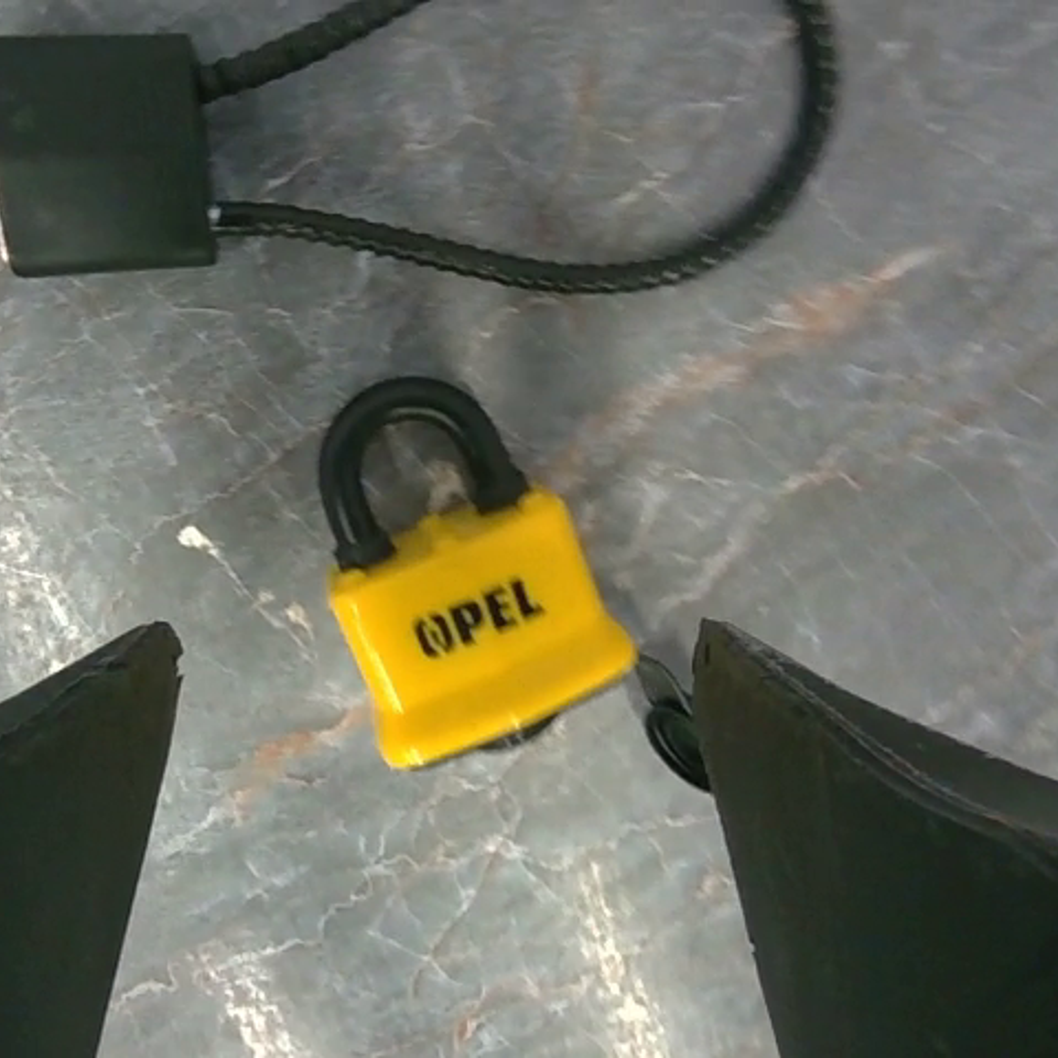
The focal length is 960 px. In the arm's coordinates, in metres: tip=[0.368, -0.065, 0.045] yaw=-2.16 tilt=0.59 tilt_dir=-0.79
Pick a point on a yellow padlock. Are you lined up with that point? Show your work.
Yellow padlock: at (479, 629)
Going straight down, the gripper lands at: (425, 614)
Gap right in the image: about 0.009 m
Gap up in the image: about -0.002 m
Image right, in the arm's axes = (cos(yaw), sin(yaw)) = (cos(-2.16), sin(-2.16)) = (-0.556, -0.831)
Image up, in the arm's axes = (-sin(yaw), cos(yaw)) = (0.831, -0.556)
Move = gap right * image right + gap up * image up = 0.009 * (-0.556, -0.831) + (-0.002) * (0.831, -0.556) = (-0.007, -0.006) m
Target = tip + move = (0.368, -0.065) + (-0.007, -0.006) = (0.361, -0.071) m
Length of the move = sqrt((-0.007)^2 + (-0.006)^2) = 0.009 m
Lined up (within 0.02 m)? 0.009 < 0.02, so yes
